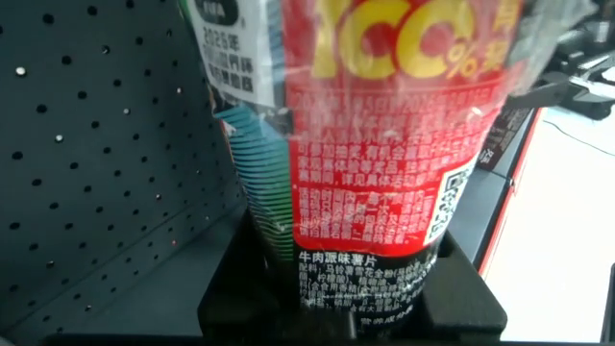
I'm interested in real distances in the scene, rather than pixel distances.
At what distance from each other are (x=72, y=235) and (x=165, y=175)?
0.303 feet

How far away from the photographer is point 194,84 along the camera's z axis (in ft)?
0.972

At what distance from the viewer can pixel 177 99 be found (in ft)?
0.948

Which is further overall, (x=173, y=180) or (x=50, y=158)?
(x=173, y=180)

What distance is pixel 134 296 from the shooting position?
31.8 cm

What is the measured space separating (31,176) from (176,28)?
6.13 inches

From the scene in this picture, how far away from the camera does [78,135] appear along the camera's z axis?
234 mm

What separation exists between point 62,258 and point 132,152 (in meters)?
0.104

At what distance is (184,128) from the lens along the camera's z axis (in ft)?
1.015

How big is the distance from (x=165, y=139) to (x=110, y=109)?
59 millimetres

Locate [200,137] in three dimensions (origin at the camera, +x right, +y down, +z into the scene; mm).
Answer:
(-111, -41, 330)

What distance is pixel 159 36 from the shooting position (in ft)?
0.824

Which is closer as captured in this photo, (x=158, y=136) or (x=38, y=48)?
(x=38, y=48)

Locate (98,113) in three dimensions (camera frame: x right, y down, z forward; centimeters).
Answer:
(-15.9, -4.9, 23.9)

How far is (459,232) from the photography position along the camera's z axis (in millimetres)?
426

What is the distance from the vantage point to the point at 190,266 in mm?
347
